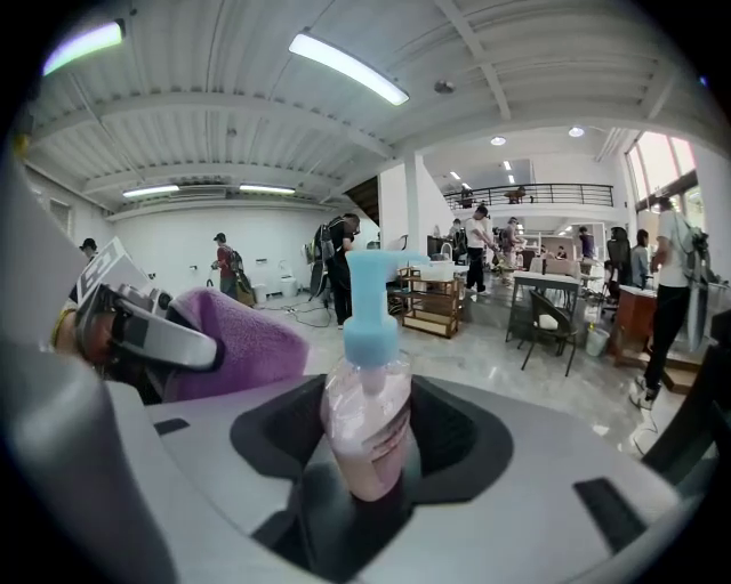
Comparing pixel (319, 322) and pixel (517, 381), the more distant object is pixel (319, 322).
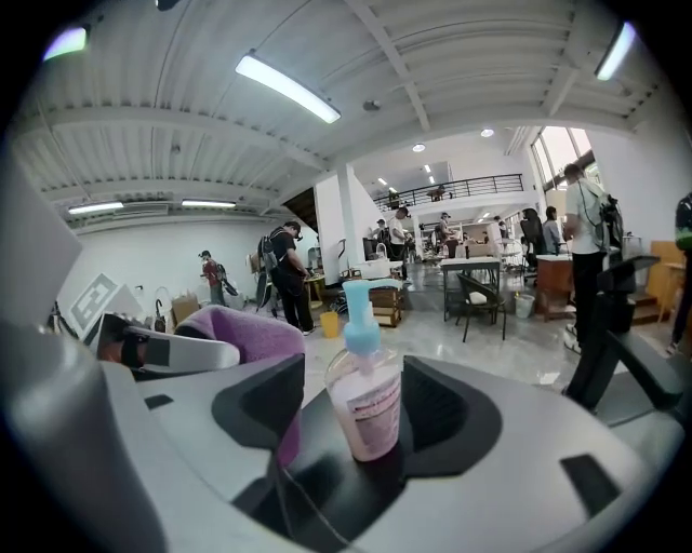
Comparing pixel (461, 279) and pixel (337, 162), the more distant object is pixel (337, 162).
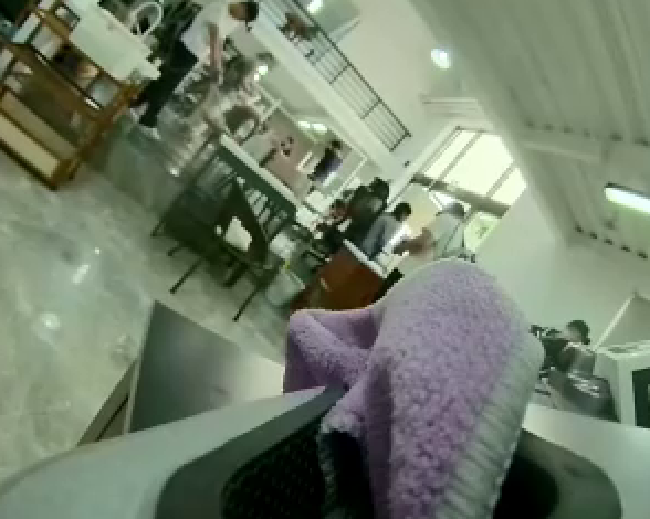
Comparing pixel (268, 193) and pixel (98, 292), the more distant object is pixel (268, 193).
